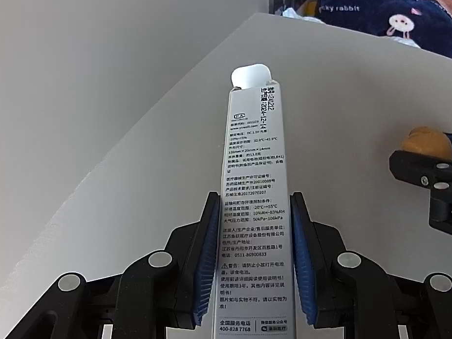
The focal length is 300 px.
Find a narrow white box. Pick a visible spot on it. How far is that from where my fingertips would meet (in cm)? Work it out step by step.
Where the fingertips would meet: pixel (256, 215), depth ≈ 13.1 cm
Narrow white box: pixel (253, 240), depth ≈ 10.0 cm
Forward = object depth - fingertip depth = 10.0 - 13.1 = -3.1 cm
Right of the fingertips ≈ -0.1 cm
Down from the fingertips ≈ 0.1 cm
Total distance = √(forward² + right² + down²) = √((-3.1)² + (-0.1)² + 0.1²) = 3.1 cm
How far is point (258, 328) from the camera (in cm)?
7.9
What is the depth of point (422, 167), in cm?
14.0
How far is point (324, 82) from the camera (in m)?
0.274
